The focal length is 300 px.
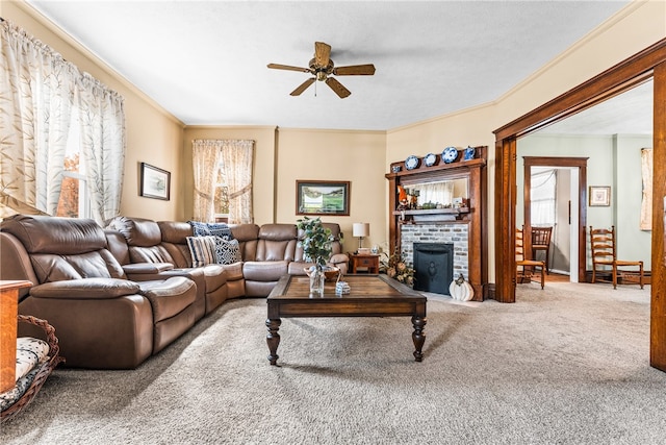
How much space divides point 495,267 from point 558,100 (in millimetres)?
2094

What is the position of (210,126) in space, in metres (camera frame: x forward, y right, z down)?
(5.22, -2.12, -1.66)

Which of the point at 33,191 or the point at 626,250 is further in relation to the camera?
the point at 626,250

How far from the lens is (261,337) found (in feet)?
8.33

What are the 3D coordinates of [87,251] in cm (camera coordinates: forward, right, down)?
(254, -207, 25)

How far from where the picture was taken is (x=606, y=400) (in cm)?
165

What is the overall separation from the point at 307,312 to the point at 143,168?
3.40 meters

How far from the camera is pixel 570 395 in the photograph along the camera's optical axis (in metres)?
1.69

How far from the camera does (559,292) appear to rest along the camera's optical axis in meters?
4.59

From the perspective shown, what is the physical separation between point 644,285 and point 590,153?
2452 mm

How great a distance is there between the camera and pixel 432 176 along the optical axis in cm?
472

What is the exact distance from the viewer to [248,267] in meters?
4.04

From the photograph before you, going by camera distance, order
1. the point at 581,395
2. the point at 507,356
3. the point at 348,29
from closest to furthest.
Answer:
1. the point at 581,395
2. the point at 507,356
3. the point at 348,29

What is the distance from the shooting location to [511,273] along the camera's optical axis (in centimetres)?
397

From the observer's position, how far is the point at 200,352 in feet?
7.30

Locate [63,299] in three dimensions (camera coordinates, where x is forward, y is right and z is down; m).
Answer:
(1.88, -1.68, 0.48)

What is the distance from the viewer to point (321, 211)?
5367mm

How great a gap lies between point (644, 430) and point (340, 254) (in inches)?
134

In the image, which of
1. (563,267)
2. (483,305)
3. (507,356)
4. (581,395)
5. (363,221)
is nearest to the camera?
(581,395)

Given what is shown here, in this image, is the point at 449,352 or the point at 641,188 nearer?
the point at 449,352

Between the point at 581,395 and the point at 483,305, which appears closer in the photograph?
the point at 581,395

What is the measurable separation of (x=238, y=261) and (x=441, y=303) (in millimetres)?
2834

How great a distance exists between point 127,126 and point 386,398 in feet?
13.5
